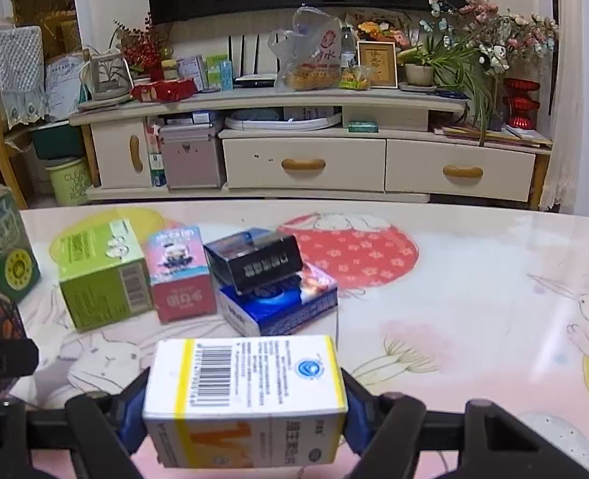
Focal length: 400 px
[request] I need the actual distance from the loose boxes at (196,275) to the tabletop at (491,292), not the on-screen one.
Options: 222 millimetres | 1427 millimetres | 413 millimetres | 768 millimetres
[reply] 222 millimetres
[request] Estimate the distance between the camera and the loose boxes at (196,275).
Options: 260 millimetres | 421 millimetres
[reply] 260 millimetres
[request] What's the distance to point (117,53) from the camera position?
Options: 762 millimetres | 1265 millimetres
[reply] 1265 millimetres
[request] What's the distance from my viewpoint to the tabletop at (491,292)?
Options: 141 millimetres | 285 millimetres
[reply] 285 millimetres
